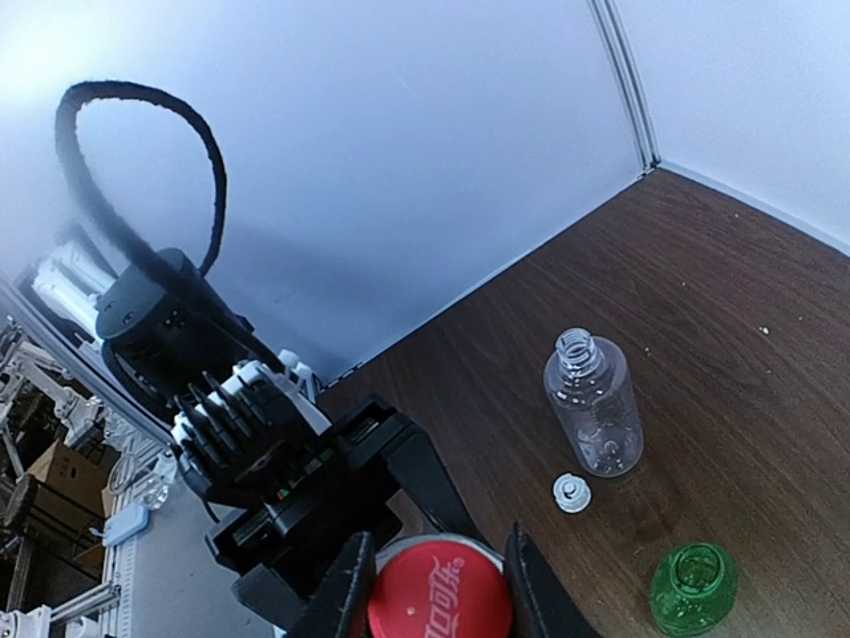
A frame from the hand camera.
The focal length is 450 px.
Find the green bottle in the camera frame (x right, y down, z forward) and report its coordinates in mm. (139, 140, 181)
